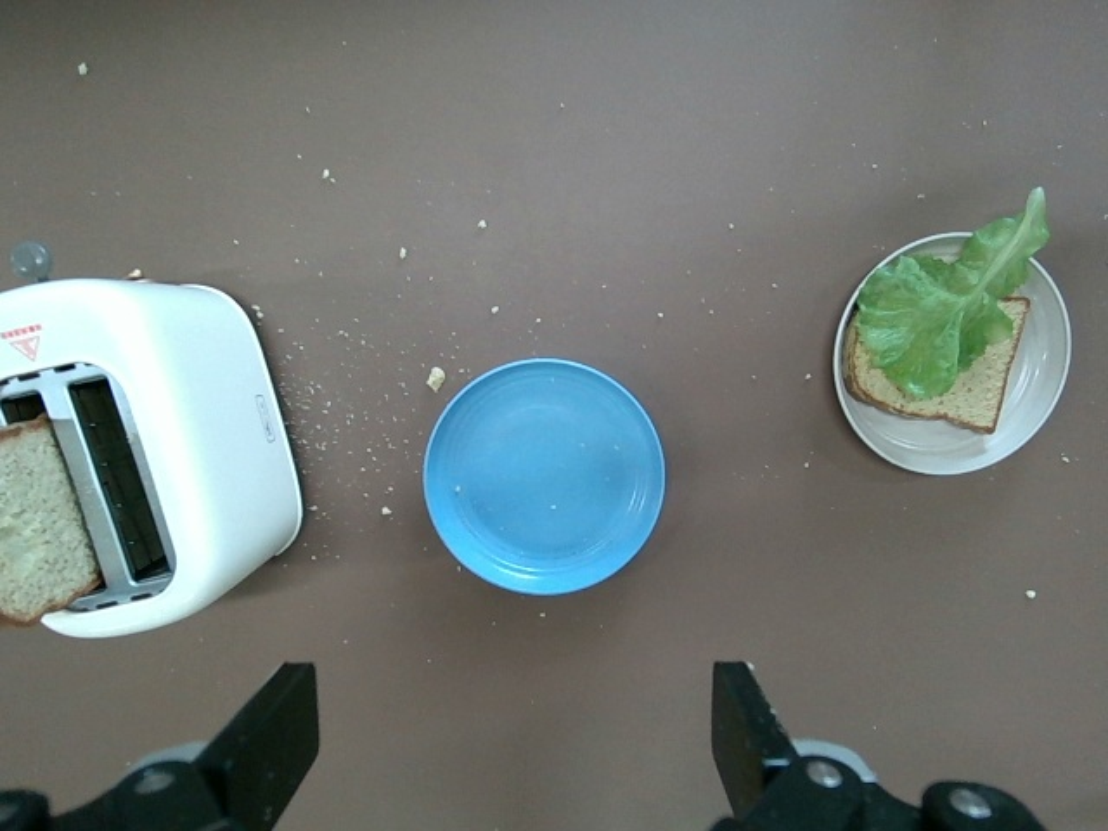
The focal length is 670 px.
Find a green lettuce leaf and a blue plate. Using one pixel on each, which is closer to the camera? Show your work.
Green lettuce leaf: at (939, 312), depth ≈ 51.6 cm
Blue plate: at (546, 476), depth ≈ 56.8 cm
Compare the depths: 51.6 < 56.8
Closer to the camera: green lettuce leaf
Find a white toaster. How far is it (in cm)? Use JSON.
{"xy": [193, 435], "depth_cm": 41.6}
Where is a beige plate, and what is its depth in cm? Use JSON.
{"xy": [1048, 380], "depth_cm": 55.4}
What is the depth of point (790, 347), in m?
0.564
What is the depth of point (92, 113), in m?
0.525
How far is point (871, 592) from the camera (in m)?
0.593
